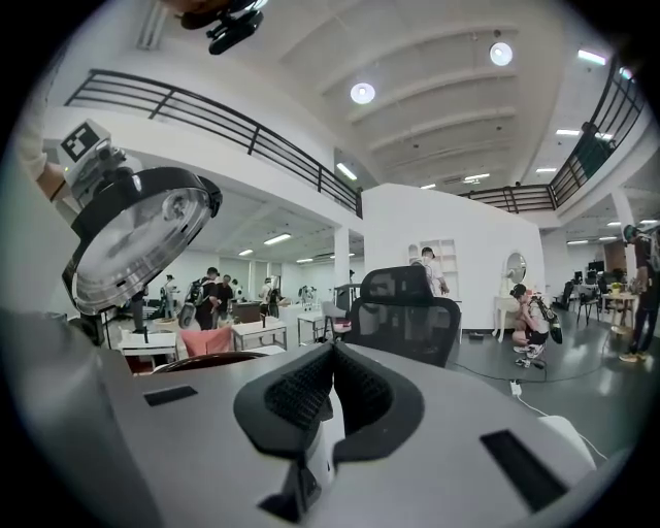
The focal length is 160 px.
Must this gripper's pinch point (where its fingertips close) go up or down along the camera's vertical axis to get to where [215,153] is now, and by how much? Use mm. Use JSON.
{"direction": "up", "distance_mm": 1691}

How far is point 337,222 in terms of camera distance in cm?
372.3

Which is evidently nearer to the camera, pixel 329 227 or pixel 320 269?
pixel 329 227

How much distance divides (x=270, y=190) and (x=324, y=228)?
2461 millimetres

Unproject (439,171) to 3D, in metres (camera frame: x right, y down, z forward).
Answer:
(5.453, -4.857, 6.346)

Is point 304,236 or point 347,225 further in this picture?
point 304,236

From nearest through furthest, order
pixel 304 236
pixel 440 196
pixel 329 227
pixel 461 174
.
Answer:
pixel 440 196, pixel 329 227, pixel 304 236, pixel 461 174

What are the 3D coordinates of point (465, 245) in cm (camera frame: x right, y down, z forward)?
(302.6, -47.3, 292.8)

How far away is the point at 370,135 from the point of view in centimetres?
514.1

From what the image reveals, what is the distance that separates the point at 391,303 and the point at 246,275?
7.710 metres

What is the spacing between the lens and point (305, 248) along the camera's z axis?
656.6 cm

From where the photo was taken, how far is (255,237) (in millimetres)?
5158

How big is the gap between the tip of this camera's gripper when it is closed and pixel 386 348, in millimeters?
703

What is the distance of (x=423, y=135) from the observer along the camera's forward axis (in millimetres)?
4685

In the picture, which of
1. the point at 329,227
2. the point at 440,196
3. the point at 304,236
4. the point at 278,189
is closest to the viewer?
the point at 278,189

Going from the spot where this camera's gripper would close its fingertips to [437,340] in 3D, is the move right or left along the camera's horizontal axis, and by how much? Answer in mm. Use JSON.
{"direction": "right", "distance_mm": 428}

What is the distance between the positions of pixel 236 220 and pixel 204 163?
2348mm

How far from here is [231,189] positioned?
237.3 centimetres

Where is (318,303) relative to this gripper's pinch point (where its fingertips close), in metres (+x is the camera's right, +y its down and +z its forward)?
(-0.757, 1.854, 7.767)

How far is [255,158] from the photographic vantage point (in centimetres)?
210.8

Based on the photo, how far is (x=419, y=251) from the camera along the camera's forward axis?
3528 mm

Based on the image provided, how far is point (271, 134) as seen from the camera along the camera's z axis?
244.6 centimetres

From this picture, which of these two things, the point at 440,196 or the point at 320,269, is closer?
the point at 440,196

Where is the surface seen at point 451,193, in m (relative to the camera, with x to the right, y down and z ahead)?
(6.687, -4.156, 7.138)

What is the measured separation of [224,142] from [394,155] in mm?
6829

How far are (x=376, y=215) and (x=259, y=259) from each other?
571.3 cm

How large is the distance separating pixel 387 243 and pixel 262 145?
3651 millimetres
